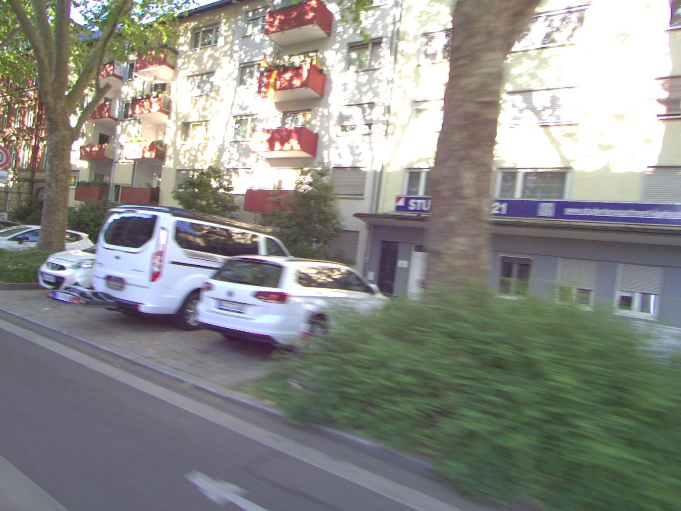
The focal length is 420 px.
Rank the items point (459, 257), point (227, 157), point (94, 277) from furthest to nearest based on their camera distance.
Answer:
point (227, 157), point (94, 277), point (459, 257)

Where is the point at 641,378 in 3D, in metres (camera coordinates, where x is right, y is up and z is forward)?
(2.43, -0.96, 3.40)

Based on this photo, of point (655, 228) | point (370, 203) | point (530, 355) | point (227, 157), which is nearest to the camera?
point (530, 355)

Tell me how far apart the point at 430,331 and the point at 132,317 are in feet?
20.4

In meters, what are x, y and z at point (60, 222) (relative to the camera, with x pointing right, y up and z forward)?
(-7.73, 0.89, 11.53)

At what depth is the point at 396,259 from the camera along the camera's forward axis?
17628 mm

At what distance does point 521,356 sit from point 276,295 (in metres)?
3.18

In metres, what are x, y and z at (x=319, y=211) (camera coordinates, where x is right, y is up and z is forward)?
(-0.81, 1.59, 15.96)

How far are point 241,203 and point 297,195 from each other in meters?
6.50

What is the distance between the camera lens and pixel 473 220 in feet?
18.1

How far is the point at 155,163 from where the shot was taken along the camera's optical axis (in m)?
27.1

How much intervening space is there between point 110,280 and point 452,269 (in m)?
5.70

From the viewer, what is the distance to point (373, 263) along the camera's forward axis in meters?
18.1

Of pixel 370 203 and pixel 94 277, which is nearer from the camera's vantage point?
pixel 94 277

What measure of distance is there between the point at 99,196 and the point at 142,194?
4.96 metres

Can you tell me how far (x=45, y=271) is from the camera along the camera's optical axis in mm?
8753

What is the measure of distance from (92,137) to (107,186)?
14.6 ft

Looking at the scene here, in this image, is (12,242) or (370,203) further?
(370,203)

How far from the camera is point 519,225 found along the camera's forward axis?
13757mm

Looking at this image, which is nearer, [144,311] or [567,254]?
[144,311]

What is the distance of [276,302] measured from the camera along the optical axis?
5727 millimetres

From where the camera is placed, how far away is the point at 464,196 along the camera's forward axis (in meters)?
5.48

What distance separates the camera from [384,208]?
1825 cm
